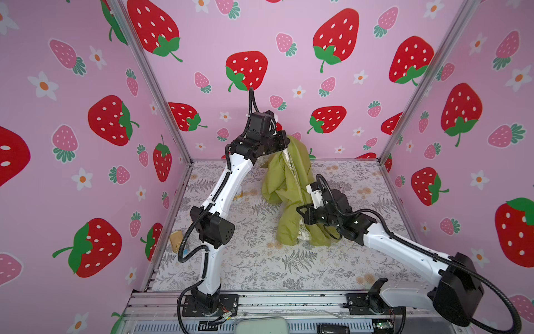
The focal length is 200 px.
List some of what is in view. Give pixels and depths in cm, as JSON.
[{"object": "black device on rail", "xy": [322, 329], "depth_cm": 71.2}, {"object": "white device on rail", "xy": [252, 325], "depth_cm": 68.5}, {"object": "aluminium base rail", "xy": [358, 305], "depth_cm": 75.1}]
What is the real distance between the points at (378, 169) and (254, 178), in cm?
74.3
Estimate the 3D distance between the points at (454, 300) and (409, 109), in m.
0.880
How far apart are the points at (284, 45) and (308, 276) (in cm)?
93.3
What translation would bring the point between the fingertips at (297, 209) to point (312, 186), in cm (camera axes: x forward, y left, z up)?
-7.5, -4.8, 9.2
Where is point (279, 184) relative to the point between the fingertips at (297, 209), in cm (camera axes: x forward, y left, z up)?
8.5, 6.9, 9.6
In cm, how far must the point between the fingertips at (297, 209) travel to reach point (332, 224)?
17.9
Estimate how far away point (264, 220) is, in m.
0.989
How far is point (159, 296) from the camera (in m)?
0.792
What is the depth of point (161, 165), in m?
0.991
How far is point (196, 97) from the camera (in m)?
0.960
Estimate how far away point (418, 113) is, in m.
0.972
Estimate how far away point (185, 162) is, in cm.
124.9
